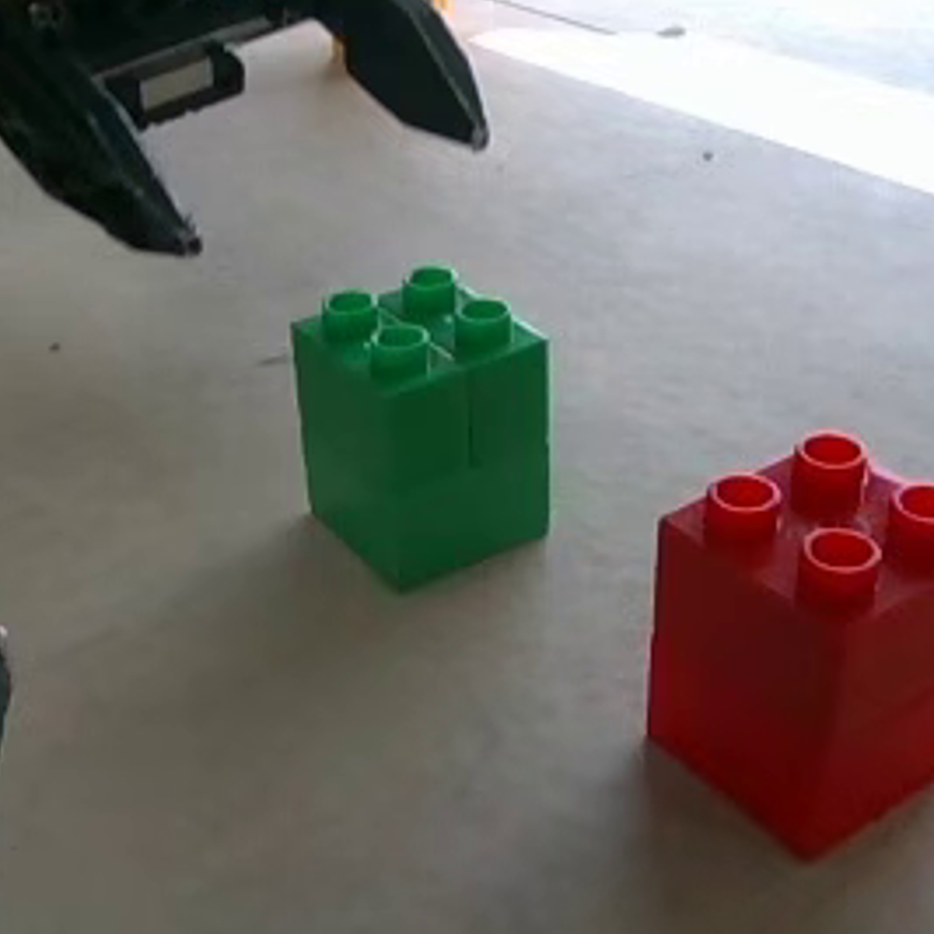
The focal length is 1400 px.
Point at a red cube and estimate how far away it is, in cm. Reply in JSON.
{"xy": [823, 582], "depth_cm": 15.5}
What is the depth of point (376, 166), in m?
0.37
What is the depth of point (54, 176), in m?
0.29
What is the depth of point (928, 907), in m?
0.16
